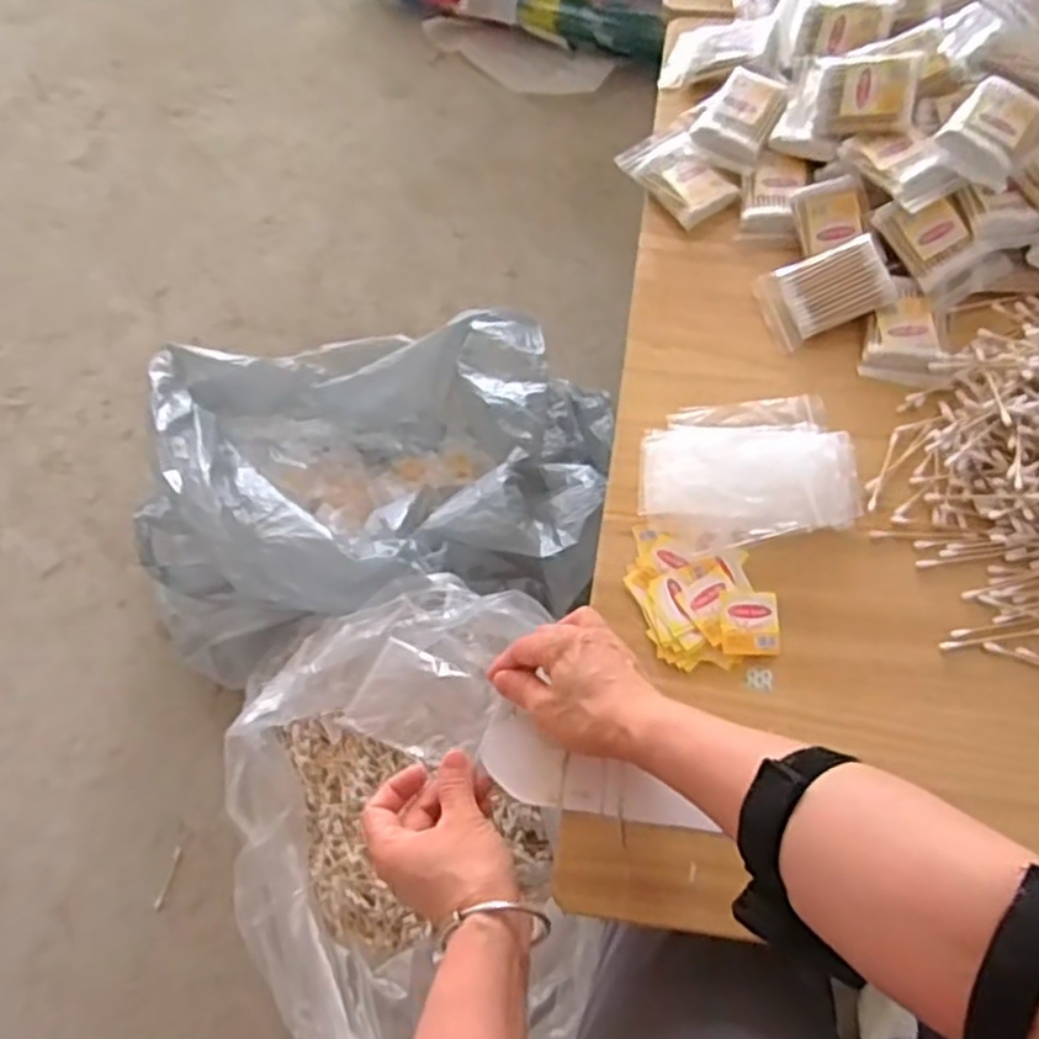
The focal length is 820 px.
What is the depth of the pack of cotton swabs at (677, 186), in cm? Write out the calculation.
Edges: (643, 142), (716, 216)
Physical span ≈ 8.0 cm
Span in the image = √((716 − 643)² + (216 − 142)²) = 104 px
Depth = focal length × physical span ÷ span in the image = 820 × 8.0 ÷ 104 = 63.1 cm
